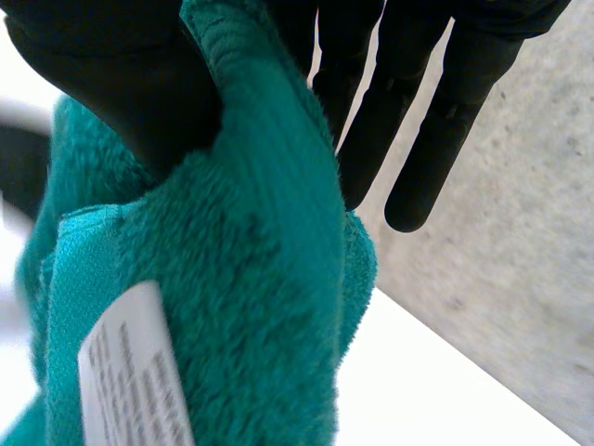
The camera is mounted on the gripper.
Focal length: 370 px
Distance of the spot at (593, 195) from the lens?
A) 10.1 in
B) 21.9 in
C) 47.5 in
B
What is the depth value of the spot at (541, 216)?
A) 47.8 in
B) 11.5 in
C) 5.6 in
D) 23.4 in
D
Give me the range from the camera to the spot at (357, 346).
A) 37.5 in
B) 21.9 in
B
For this image, determine the depth of the spot at (392, 163).
A) 53.5 in
B) 28.9 in
B
Give the 3D distance separating the spot at (535, 69) and the spot at (475, 363).
A) 5.3 in
B) 20.4 in
C) 8.3 in
D) 13.1 in
B
distance from camera to the spot at (510, 405)?
A) 64.7 in
B) 23.6 in
C) 39.1 in
B
How far from the camera would you say the spot at (535, 69) is?
A) 22.9 in
B) 49.5 in
C) 10.6 in
D) 106.6 in
A
